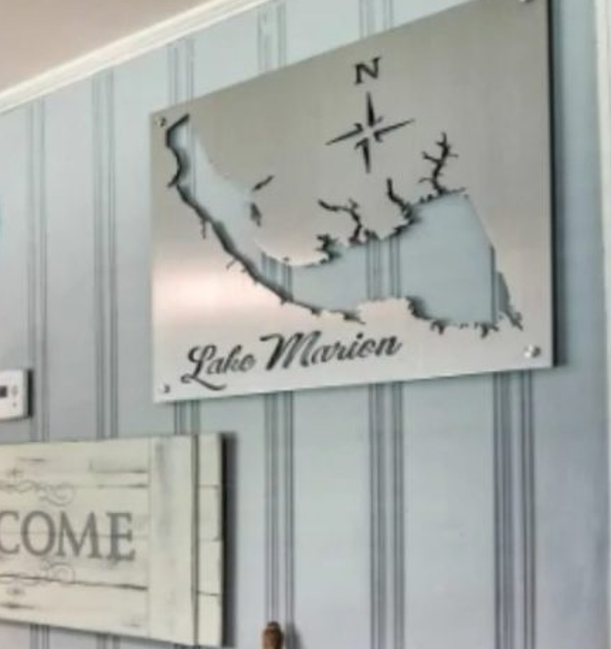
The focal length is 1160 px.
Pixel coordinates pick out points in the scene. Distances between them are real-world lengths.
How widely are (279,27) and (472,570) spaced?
1047 millimetres

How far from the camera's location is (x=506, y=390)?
69.1 inches

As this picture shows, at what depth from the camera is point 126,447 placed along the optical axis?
229cm

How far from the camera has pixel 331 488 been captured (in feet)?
6.48

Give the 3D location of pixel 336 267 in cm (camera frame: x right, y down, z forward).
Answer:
(5, -10, 200)

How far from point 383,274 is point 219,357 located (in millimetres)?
397

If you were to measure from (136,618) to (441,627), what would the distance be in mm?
694

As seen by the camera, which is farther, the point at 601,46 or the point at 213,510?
the point at 213,510

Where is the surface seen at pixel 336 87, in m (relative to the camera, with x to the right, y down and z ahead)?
(0.05, -0.41, 2.02)

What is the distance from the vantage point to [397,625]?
1855 mm

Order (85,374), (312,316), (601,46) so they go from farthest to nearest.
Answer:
(85,374), (312,316), (601,46)

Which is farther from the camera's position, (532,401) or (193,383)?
(193,383)

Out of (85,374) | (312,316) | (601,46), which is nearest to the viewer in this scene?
(601,46)

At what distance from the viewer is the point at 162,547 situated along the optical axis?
7.19 feet

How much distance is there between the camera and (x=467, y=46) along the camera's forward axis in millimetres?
1835

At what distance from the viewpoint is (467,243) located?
1.81 metres

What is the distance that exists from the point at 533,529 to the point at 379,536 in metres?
0.30

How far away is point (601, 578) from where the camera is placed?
162 cm

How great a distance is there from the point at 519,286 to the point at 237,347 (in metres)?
0.60

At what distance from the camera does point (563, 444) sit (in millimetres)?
1678

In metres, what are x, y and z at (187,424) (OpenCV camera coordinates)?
(-0.23, 0.19, 2.23)

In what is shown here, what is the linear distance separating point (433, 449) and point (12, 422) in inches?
45.7
